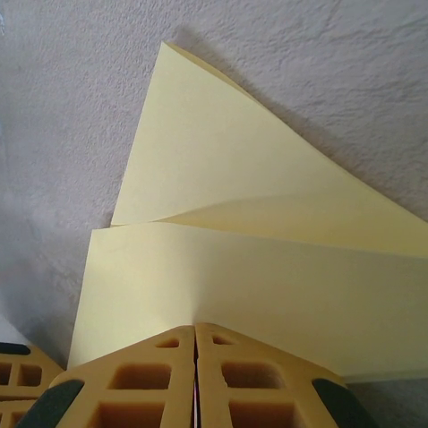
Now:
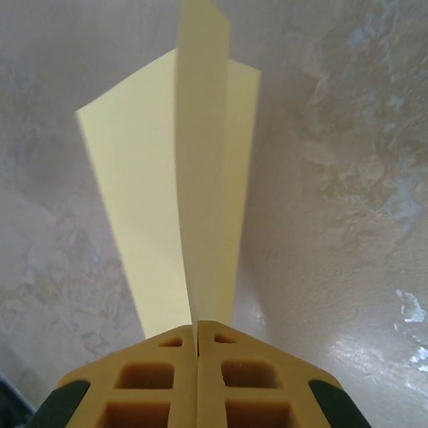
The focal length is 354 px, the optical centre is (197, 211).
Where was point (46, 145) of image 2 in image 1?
out of view
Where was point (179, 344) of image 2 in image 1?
on the gripper
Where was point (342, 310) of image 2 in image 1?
[13, 240]
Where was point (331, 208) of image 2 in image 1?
out of view
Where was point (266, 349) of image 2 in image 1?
on the gripper
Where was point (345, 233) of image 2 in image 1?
out of view
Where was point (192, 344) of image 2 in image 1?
on the gripper
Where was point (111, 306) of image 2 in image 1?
out of view
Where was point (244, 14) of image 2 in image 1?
out of view
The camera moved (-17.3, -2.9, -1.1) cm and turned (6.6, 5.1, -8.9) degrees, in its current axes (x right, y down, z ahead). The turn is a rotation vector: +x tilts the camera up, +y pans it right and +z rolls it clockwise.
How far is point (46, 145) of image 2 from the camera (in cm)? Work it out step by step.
Same point in image 1: out of view, so can't triangulate
Depth by eye ≈ 31.0 cm
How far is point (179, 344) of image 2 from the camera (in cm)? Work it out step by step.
Same point in image 1: it moves with the camera, so can't triangulate
Depth by eye ≈ 8.1 cm
